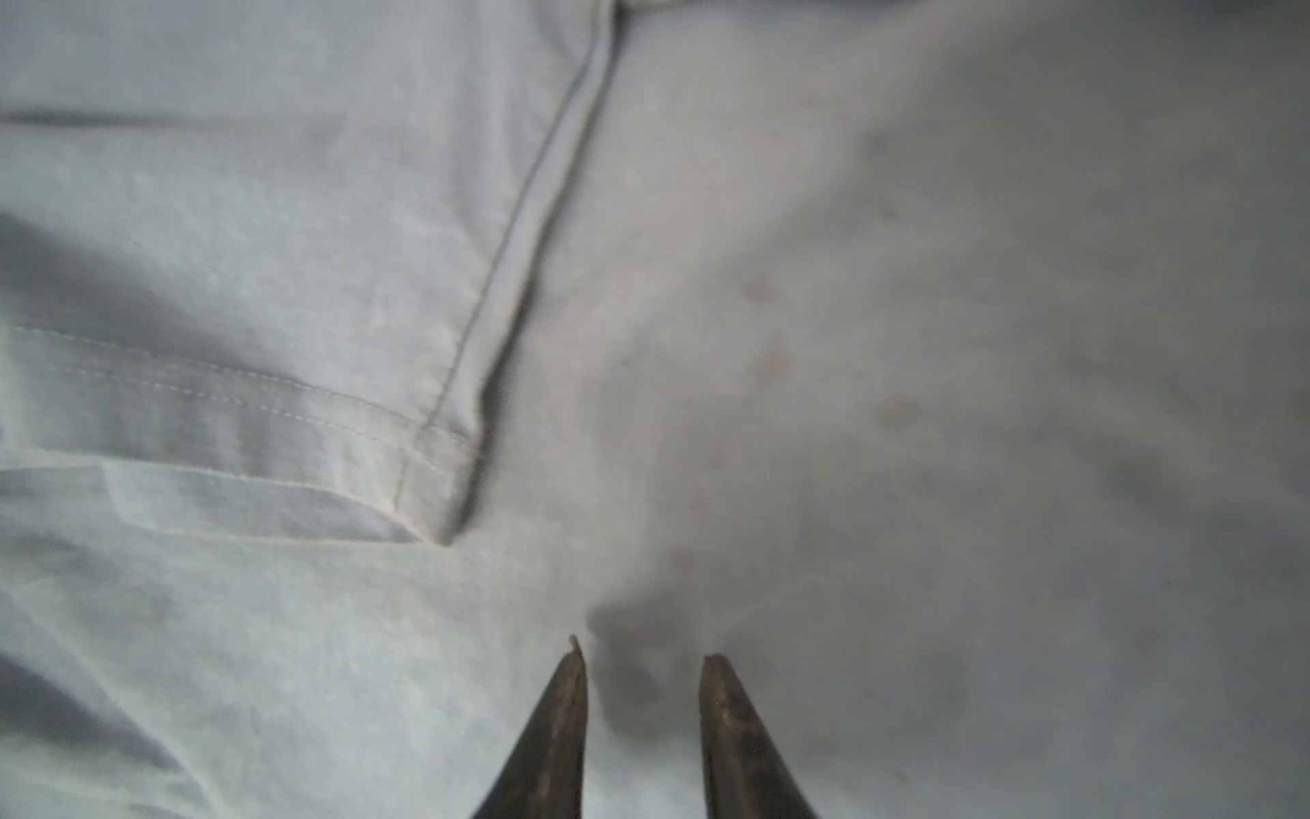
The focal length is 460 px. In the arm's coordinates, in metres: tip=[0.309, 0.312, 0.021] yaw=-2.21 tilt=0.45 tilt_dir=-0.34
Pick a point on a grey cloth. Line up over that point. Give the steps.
Grey cloth: pixel (898, 402)
Spot straight below the gripper: (639, 654)
Gap right in the image ≈ 0.052 m
Gap up in the image ≈ 0.052 m
Image right, in the arm's axes = (cos(yaw), sin(yaw)) = (cos(-2.21), sin(-2.21)) = (-0.597, -0.803)
Image up, in the arm's axes = (-sin(yaw), cos(yaw)) = (0.803, -0.597)
Move = gap right × image right + gap up × image up = 0.052 × (-0.597, -0.803) + 0.052 × (0.803, -0.597) = (0.011, -0.073) m
New position = tip + move = (0.309, 0.312) + (0.011, -0.073) = (0.320, 0.239) m
Length of the move = √(0.011² + (-0.073)²) = 0.074 m
Already lined up (within 0.02 m)? 0.074 ≥ 0.02, so no
